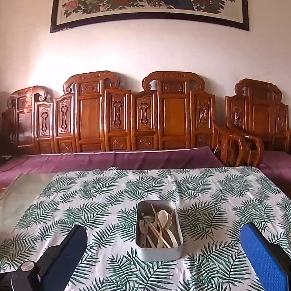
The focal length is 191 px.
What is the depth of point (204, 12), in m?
1.190
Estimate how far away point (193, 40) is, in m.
1.336
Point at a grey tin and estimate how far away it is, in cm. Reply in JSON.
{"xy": [159, 250], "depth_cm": 44.0}
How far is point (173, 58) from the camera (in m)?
1.397
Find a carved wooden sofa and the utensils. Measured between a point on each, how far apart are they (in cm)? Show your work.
Carved wooden sofa: at (134, 125), depth ≈ 150.9 cm
Utensils: at (160, 230), depth ≈ 53.7 cm
Offset across the image ≈ 59.7 cm
Depth offset = 150.9 - 53.7 = 97.2 cm
Total distance = √(offset across the image² + depth offset²) = √(59.7² + 97.2²) = 114.1 cm
